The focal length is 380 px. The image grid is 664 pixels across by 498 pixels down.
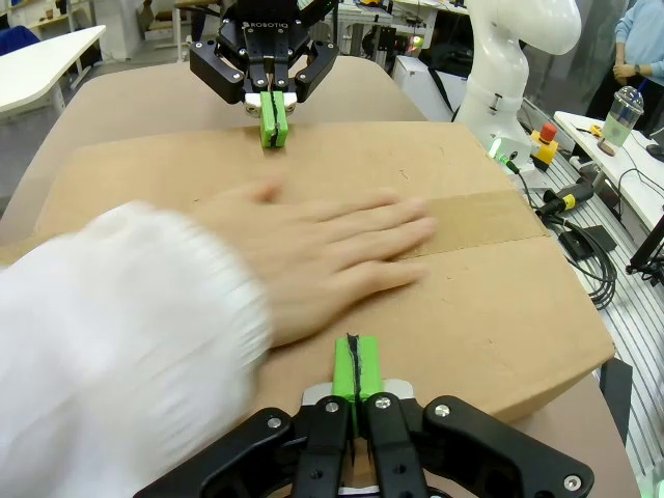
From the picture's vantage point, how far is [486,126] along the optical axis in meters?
0.637

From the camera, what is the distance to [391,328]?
184 mm

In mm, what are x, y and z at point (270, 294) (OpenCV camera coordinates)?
(-26, 18, 165)

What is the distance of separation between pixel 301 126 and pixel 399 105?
333mm

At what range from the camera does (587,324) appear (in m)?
0.192

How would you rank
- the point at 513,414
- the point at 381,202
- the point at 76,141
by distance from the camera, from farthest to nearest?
the point at 76,141, the point at 381,202, the point at 513,414

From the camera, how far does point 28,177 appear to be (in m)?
0.379

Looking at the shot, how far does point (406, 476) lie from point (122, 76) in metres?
0.772

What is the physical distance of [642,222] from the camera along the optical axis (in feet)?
2.110

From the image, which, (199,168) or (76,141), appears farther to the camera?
(76,141)

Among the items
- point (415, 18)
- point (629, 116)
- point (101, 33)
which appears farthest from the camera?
point (415, 18)

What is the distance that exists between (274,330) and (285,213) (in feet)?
0.222

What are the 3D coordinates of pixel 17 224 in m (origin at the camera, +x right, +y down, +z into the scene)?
(-0.361, -0.033, 0.326)

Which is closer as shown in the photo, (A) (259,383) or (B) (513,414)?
(A) (259,383)

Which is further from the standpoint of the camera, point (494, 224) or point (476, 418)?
point (494, 224)

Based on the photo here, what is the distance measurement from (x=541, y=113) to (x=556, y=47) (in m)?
3.037

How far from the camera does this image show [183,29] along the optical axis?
132.40 inches

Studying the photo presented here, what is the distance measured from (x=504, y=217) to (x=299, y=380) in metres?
0.184

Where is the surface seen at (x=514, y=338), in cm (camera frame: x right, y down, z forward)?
(10.0, 4.7, 18.4)

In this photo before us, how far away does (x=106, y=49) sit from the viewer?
2.820 meters

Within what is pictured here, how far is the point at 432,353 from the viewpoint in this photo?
0.580 ft

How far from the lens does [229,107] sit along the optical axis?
51.8 cm

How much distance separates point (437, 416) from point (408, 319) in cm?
9.6
